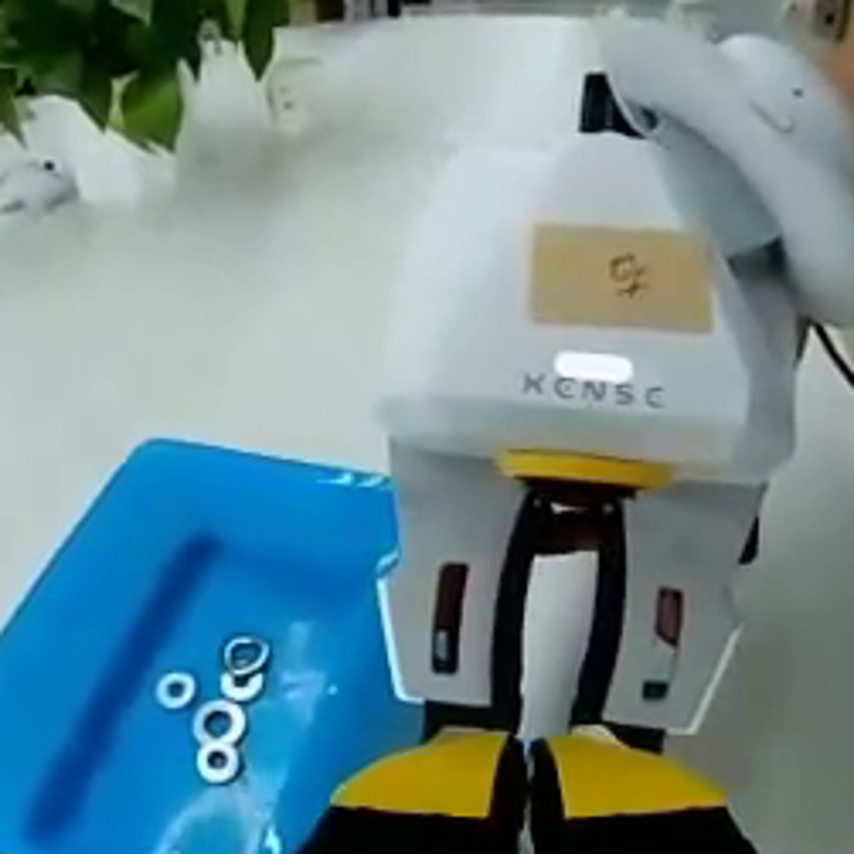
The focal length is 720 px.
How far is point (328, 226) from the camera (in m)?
0.538
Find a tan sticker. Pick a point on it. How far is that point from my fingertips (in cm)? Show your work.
Where the fingertips would meet: at (541, 749), depth ≈ 11.6 cm
Tan sticker: at (620, 277), depth ≈ 9.8 cm
Ahead = object depth - fingertip depth = 9.8 - 11.6 = -1.8 cm
Right of the fingertips ≈ 1.0 cm
Down from the fingertips ≈ -7.7 cm
Total distance = √(ahead² + right² + down²) = √((-1.8)² + 1.0² + (-7.7)²) = 8.0 cm
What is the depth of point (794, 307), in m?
0.115
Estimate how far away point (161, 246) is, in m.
0.518
